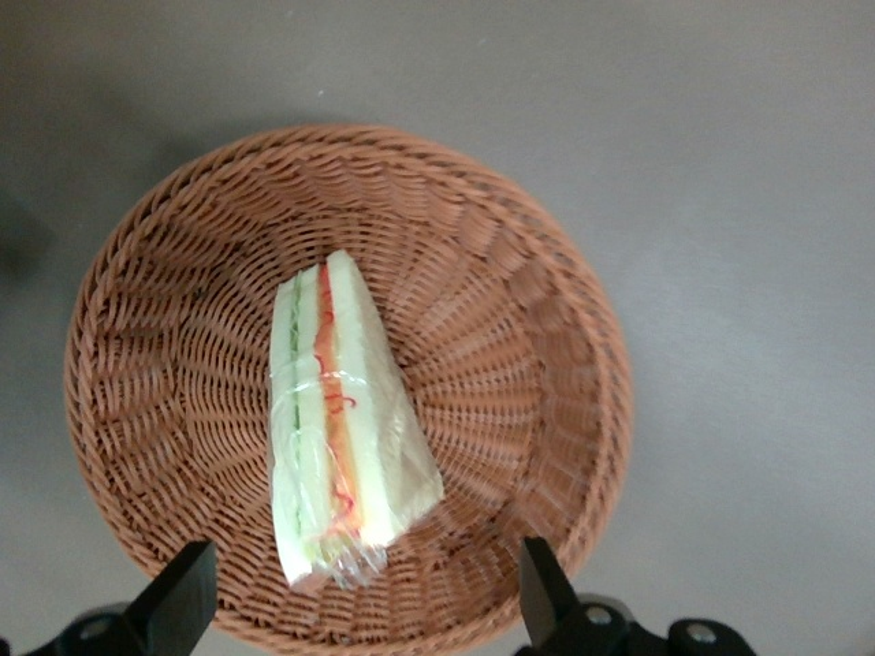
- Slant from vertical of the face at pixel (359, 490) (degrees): 47
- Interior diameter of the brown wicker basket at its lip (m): 0.269
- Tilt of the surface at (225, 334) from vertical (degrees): 85
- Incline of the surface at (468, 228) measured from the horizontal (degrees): 61
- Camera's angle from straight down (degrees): 12
